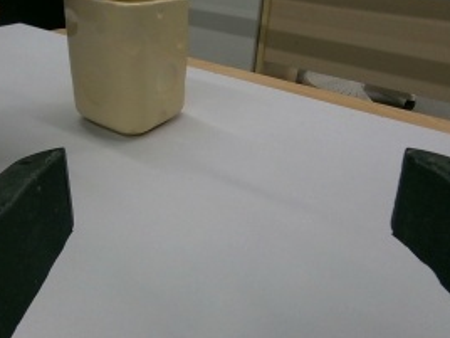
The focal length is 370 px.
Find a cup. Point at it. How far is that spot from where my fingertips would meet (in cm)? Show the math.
Where the fingertips would meet: pixel (227, 162), depth ≈ 11.2 cm
Cup: pixel (126, 27), depth ≈ 26.2 cm
Ahead = object depth - fingertip depth = 26.2 - 11.2 = 15.0 cm
Right of the fingertips ≈ -6.1 cm
Down from the fingertips ≈ -8.8 cm
Total distance = √(ahead² + right² + down²) = √(15.0² + (-6.1)² + (-8.8)²) = 18.4 cm
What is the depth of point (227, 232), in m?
0.220
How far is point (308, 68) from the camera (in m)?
1.477
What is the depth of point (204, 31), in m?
1.619
